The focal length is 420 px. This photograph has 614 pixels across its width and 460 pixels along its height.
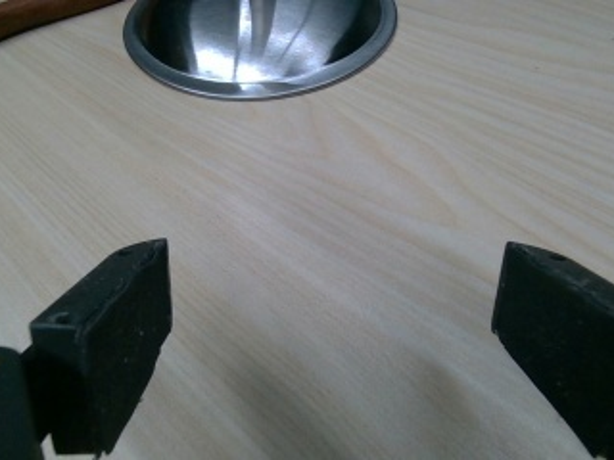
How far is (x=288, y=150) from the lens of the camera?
0.17 m

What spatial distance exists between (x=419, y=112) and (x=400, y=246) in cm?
7.1

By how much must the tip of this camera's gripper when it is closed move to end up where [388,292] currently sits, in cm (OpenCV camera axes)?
(2.2, 1.4, 2.3)

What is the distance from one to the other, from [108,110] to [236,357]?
13.2 cm

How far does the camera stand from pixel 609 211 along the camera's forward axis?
0.15 meters

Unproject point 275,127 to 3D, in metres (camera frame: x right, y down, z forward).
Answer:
(-0.014, -0.044, 0.179)

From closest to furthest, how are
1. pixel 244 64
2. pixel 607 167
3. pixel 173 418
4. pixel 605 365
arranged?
1. pixel 605 365
2. pixel 173 418
3. pixel 607 167
4. pixel 244 64

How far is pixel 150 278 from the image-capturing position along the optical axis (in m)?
0.07

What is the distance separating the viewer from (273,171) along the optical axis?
16.5cm

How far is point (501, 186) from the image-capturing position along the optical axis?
0.524 feet

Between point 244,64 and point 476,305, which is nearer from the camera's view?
point 476,305

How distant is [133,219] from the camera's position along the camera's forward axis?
152 millimetres

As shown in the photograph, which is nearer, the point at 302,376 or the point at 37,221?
the point at 302,376

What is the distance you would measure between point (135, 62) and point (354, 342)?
6.78 inches

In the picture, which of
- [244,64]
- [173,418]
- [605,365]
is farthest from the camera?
[244,64]

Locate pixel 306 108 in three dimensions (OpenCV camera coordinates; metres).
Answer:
(-0.001, -0.054, 0.186)

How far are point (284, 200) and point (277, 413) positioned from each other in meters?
0.07

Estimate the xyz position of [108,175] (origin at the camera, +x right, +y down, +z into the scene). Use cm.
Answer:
(-8.0, -2.2, 16.4)

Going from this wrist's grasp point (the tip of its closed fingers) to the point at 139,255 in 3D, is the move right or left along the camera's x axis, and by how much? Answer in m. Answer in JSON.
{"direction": "left", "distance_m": 0.035}

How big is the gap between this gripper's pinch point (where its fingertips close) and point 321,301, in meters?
0.03

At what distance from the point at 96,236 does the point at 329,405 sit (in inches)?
3.92

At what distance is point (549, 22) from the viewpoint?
22.2cm

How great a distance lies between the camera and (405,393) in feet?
0.39

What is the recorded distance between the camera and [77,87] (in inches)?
7.72

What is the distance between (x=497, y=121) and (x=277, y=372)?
139 mm

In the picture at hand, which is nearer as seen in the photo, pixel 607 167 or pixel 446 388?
pixel 446 388

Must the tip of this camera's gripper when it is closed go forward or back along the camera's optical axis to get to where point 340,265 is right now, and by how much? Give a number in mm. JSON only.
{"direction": "forward", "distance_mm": 28}
